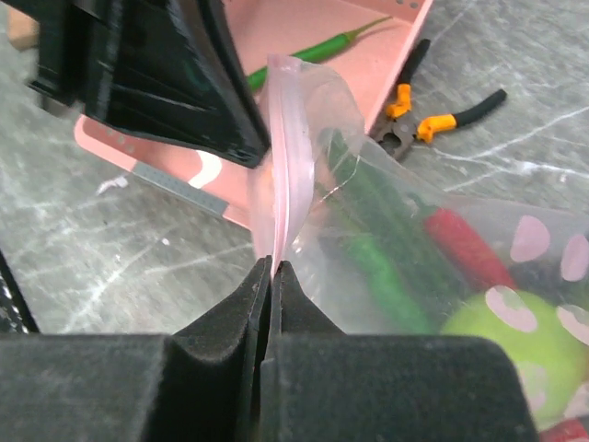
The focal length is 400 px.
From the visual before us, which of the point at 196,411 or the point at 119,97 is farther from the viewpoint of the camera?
the point at 119,97

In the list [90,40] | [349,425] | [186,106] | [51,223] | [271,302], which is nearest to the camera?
[349,425]

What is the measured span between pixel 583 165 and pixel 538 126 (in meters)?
0.051

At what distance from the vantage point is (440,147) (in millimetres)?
370

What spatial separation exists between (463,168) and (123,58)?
300 millimetres

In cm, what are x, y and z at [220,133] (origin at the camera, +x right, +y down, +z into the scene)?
(-3.7, -4.3, 19.6)

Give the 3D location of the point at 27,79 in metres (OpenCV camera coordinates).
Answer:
(-0.297, -0.157, 0.434)

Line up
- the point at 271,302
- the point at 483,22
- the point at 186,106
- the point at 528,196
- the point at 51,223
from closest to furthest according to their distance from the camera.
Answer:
the point at 271,302 → the point at 186,106 → the point at 528,196 → the point at 51,223 → the point at 483,22

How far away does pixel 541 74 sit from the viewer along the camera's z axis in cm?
38.6

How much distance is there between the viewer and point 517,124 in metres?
0.371

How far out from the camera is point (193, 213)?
0.370 meters

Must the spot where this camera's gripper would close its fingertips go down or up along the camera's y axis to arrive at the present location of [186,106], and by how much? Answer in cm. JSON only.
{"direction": "up", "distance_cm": 7.2}

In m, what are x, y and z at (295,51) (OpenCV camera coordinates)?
(0.001, -0.176, 0.412)

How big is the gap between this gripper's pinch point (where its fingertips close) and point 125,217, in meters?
0.272

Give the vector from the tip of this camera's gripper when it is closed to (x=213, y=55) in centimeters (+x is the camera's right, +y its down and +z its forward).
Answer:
(-2.7, -8.8, 1.9)

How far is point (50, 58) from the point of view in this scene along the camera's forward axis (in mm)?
156

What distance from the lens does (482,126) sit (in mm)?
373

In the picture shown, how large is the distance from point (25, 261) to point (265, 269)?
34.0 cm

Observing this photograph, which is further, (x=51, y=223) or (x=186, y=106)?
(x=51, y=223)

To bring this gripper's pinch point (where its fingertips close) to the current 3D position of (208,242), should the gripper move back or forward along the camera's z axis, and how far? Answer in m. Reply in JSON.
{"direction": "forward", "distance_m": 0.211}

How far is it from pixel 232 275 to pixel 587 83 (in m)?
0.379

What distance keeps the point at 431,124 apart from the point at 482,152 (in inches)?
2.15

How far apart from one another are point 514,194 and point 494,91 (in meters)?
0.107

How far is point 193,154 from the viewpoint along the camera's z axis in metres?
0.385

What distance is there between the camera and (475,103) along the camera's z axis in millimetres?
382

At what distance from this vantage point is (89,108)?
0.178 meters

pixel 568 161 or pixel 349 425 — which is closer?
pixel 349 425
